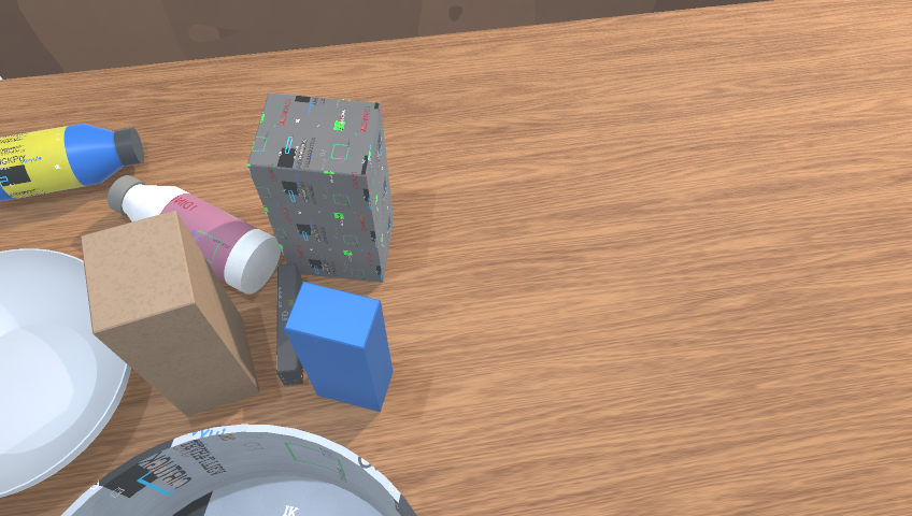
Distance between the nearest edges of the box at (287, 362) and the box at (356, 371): 0.013 meters
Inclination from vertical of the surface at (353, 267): 0 degrees
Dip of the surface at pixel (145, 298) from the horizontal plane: 0 degrees
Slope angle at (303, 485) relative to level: 0 degrees
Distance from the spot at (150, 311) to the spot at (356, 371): 0.125 meters
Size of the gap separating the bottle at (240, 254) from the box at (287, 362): 0.012 meters
